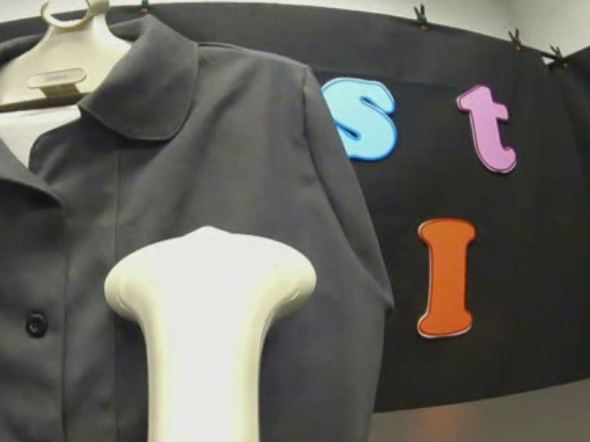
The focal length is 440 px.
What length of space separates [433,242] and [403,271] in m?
0.12

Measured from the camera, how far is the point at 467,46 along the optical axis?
51.14 inches

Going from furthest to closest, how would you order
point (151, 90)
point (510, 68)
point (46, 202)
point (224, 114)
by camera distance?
point (510, 68) > point (224, 114) > point (151, 90) > point (46, 202)

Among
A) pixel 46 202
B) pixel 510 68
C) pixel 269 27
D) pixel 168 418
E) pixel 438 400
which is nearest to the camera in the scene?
pixel 168 418

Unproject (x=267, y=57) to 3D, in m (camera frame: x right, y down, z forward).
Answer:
(-0.017, -0.169, 0.375)

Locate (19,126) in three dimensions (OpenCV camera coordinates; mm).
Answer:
(-206, -93, 291)

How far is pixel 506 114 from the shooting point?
1249 mm

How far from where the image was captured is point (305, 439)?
0.24 m

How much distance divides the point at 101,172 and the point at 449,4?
178.5 cm

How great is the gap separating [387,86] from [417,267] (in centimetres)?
56.9

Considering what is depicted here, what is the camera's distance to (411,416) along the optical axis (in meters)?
0.48

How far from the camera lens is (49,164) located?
11.07 inches

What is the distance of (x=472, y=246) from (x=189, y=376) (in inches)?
44.20

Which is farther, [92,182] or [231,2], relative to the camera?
[231,2]

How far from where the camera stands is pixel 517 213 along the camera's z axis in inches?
46.12

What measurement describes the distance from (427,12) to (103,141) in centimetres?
161.7

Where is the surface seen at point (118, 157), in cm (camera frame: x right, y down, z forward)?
(-12.1, -5.4, 29.4)

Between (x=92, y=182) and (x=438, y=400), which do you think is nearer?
(x=92, y=182)

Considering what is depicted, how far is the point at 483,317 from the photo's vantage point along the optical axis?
43.00 inches

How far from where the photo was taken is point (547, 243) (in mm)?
1175

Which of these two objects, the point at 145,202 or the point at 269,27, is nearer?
the point at 145,202

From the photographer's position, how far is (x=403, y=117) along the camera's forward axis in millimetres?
1163

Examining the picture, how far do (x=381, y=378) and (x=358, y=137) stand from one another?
2.270 ft
